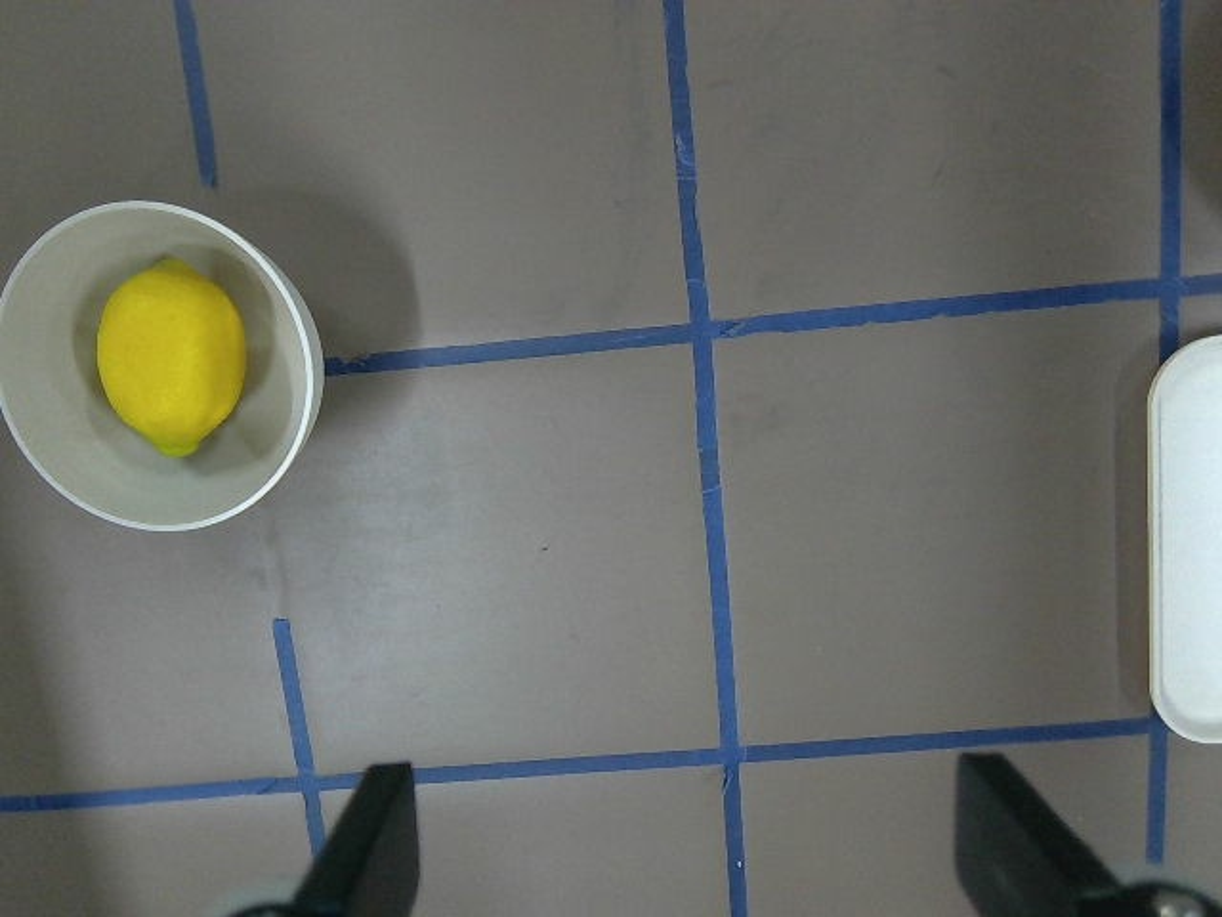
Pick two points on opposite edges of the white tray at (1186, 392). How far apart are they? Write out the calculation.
Real span ≈ 21.1 cm
Opposite edges: (1185, 348), (1185, 736)
Apparent span = 736 - 348 = 388 px
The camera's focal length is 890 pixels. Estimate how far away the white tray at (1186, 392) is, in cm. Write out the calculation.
Distance from the camera = focal length × real span / apparent span = 890 × 21.1 / 388 = 48.4 cm
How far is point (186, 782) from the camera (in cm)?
52.0
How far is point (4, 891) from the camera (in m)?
0.539
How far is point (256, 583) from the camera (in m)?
0.496
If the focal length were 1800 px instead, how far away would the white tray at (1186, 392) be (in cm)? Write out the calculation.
Distance from the camera = focal length × real span / apparent span = 1800 × 21.1 / 388 = 97.9 cm
